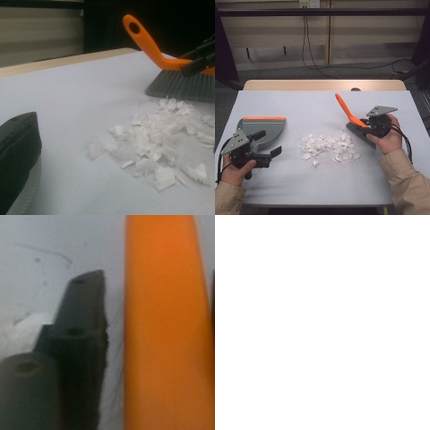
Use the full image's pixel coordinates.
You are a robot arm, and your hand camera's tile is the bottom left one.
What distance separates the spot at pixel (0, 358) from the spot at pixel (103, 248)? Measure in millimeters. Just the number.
72

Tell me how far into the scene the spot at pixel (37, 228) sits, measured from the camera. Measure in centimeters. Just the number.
20.1

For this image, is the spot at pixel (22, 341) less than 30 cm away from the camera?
yep

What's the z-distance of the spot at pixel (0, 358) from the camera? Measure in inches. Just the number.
6.5

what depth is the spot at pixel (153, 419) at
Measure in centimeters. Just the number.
7.5

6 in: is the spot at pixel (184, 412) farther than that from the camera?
nope

